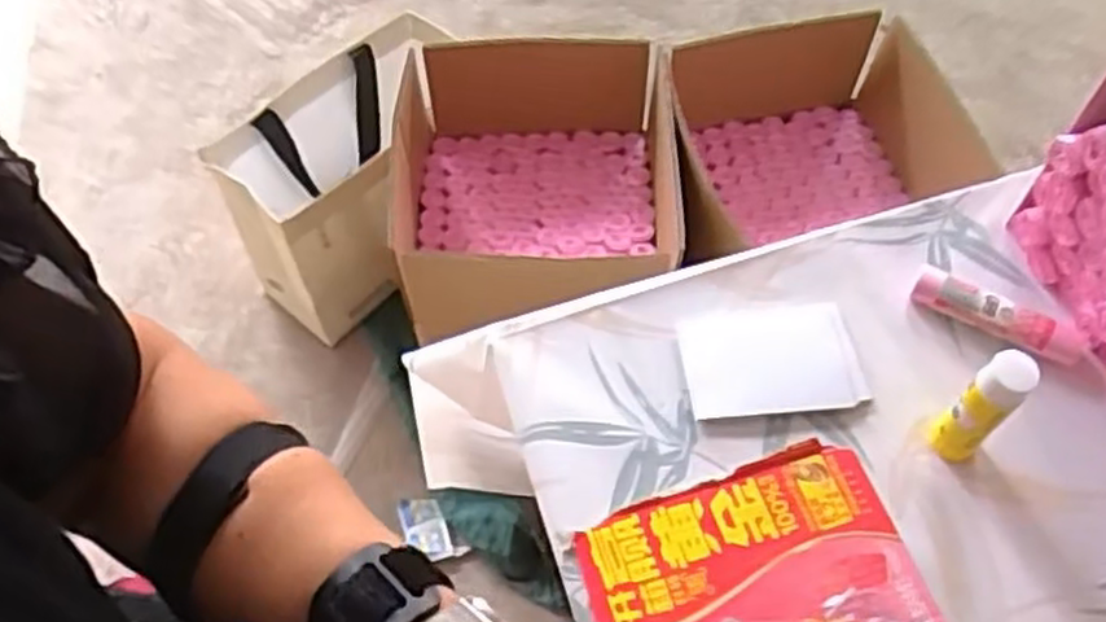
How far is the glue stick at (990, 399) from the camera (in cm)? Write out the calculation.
Edges: (1030, 355), (937, 455)
True size ~ 8.7 cm
Size in pixels = sqrt((1030 - 937)**2 + (455 - 355)**2) = 137 px
Focal length ~ 960 px
Distance = focal length * true size / size in pixels = 960 * 8.7 / 137 = 61.0 cm
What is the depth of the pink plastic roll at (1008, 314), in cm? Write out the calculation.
Edges: (916, 282), (1087, 352)
True size ~ 13.5 cm
Size in pixels = sqrt((1087 - 916)**2 + (352 - 282)**2) = 185 px
Distance = focal length * true size / size in pixels = 960 * 13.5 / 185 = 70.1 cm
